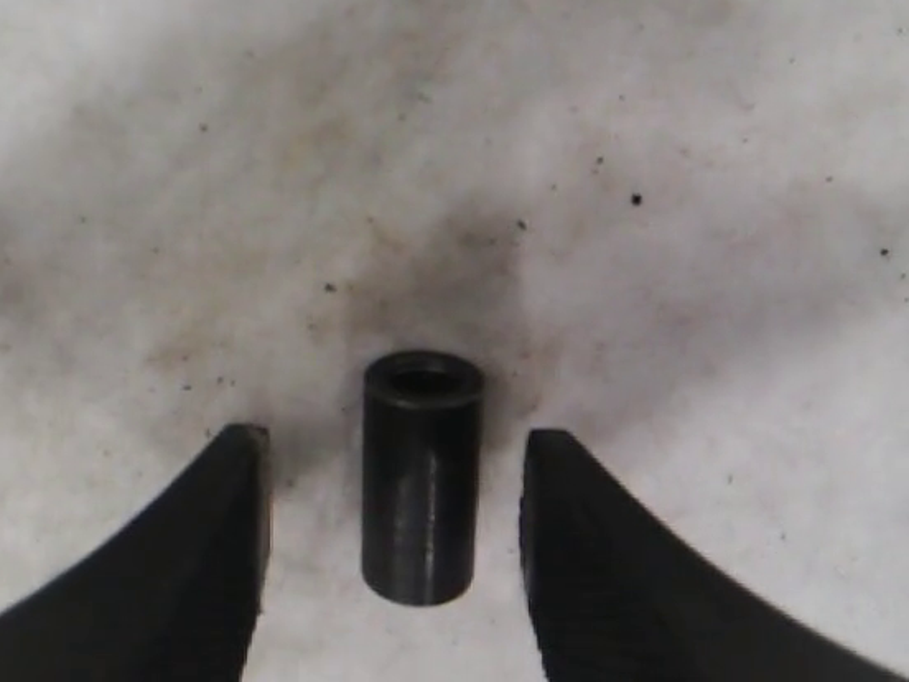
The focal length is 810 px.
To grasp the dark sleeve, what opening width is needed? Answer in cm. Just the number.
1.7
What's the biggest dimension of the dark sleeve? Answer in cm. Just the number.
3.8
